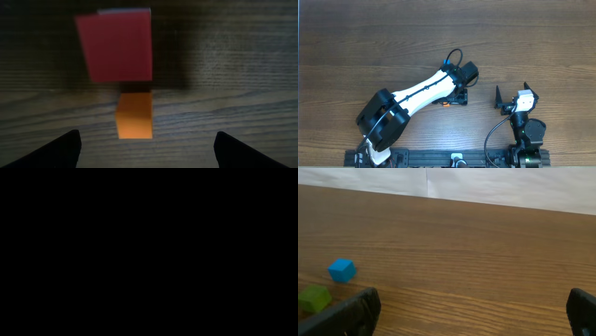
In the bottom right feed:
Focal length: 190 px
[request] How do I reposition the tool tip sideways and up or down so it's aimed at the green cube @ 313,298 in millimetres? Reply in plain English.
[reply] That's 216 millimeters to the left and 120 millimeters down.
[request] How far forward, along the gripper's axis, is the blue cube @ 342,270 from the tips of the jaws in millimetres? Reply in plain English.
[reply] About 173 millimeters.
[request] If the gripper were to line up with the blue cube @ 342,270, would it shift left or right? Reply in plain English.
[reply] For the blue cube @ 342,270, it's left.
[request] Along the gripper's pointing direction, would the green cube @ 313,298 lie beyond a 150 millimeters advance? Write 1 for yes and 0 for no.
[reply] 0
